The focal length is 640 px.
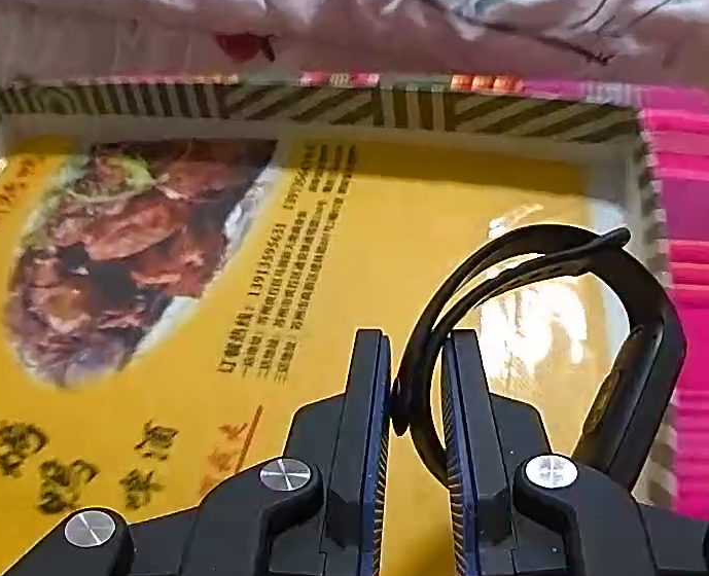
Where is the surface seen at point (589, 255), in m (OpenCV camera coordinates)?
(0.051, -0.006, 0.131)

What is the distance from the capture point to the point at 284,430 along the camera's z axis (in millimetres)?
200

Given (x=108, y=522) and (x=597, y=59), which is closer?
(x=108, y=522)

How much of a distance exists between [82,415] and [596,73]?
0.428 meters

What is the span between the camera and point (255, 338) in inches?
8.66

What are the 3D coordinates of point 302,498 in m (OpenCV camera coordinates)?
(-0.007, 0.028, 0.080)

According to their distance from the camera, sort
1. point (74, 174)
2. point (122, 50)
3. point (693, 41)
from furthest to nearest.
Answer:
point (122, 50) > point (693, 41) > point (74, 174)

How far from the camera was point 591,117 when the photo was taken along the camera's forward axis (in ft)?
0.736

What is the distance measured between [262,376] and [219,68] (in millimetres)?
473

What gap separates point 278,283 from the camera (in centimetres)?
23.3

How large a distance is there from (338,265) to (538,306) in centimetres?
7.4

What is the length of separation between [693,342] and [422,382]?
0.125 m

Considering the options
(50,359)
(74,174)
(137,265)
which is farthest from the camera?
(74,174)

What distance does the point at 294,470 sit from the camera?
8.4 cm

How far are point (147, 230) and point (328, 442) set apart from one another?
189 millimetres

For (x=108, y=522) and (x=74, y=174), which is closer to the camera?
(x=108, y=522)

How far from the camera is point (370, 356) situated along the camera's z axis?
0.374 ft

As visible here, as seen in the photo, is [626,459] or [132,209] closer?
[626,459]

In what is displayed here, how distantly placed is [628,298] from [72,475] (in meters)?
0.183

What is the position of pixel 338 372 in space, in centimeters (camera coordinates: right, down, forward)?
(-0.6, 2.8, 20.9)

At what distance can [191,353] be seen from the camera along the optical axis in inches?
8.67

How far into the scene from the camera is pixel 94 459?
0.201 metres

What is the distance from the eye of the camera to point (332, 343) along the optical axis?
216 millimetres
